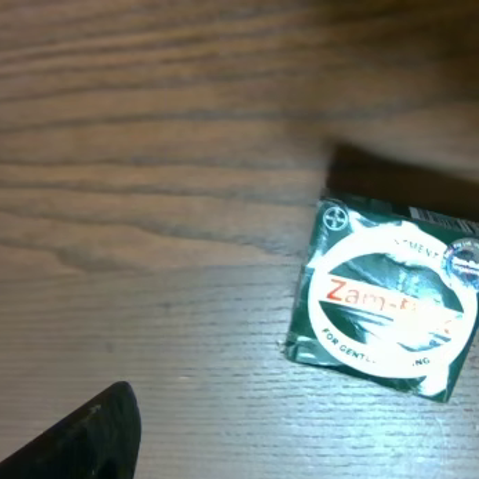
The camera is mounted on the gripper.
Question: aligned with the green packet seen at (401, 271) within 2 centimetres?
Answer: no

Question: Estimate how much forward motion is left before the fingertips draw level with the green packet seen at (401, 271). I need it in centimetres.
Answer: 5.7 centimetres

